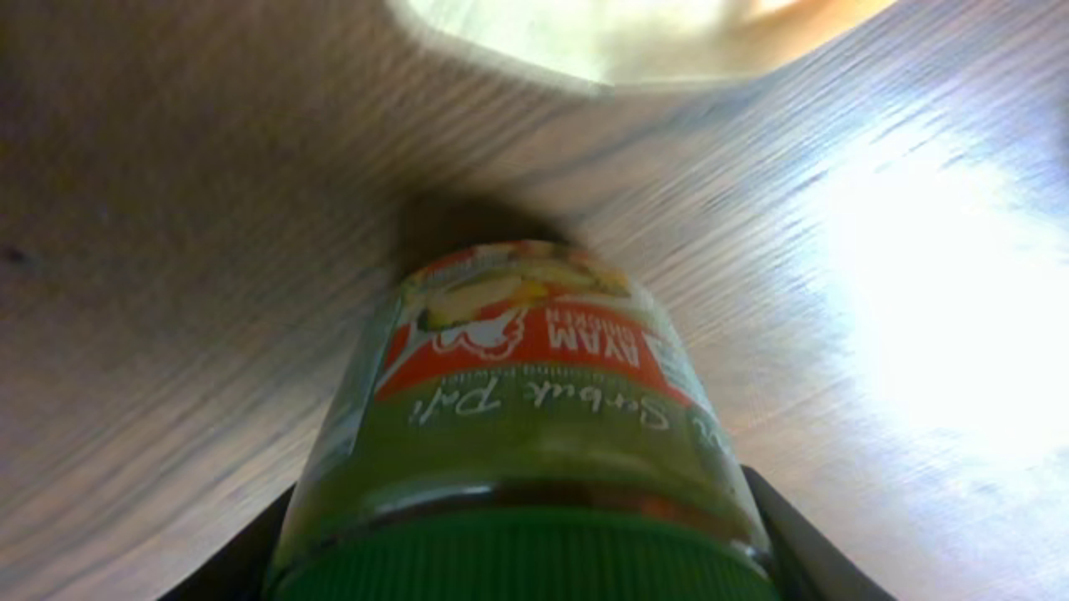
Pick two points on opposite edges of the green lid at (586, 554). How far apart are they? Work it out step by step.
Actual size ≈ 4.6 cm
Edge pixels: (321, 554), (740, 554)
Apparent size = 740 - 321 = 419 px
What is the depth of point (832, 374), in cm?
13.2
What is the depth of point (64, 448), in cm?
14.0
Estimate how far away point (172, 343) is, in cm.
12.6
